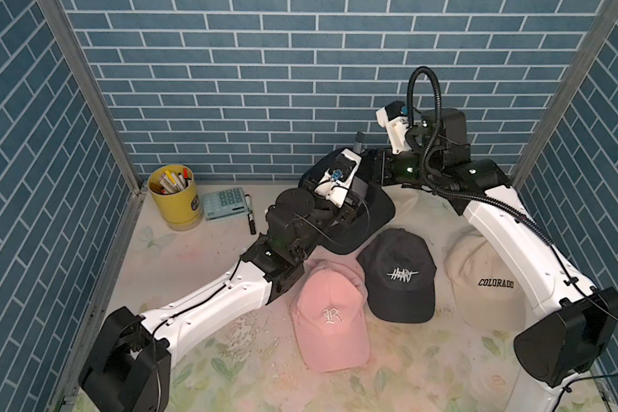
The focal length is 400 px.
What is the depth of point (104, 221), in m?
1.10
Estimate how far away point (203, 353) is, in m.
0.90
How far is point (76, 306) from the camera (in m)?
0.96
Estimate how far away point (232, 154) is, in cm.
119.9
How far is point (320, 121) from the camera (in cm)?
110.0
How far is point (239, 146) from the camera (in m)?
1.17
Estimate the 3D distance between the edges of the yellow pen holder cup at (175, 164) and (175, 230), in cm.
18.0
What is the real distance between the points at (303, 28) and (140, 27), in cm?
37.0
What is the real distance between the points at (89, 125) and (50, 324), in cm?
49.8
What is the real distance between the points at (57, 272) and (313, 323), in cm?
57.9
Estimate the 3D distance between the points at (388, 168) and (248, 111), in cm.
52.1
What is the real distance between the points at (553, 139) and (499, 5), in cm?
43.1
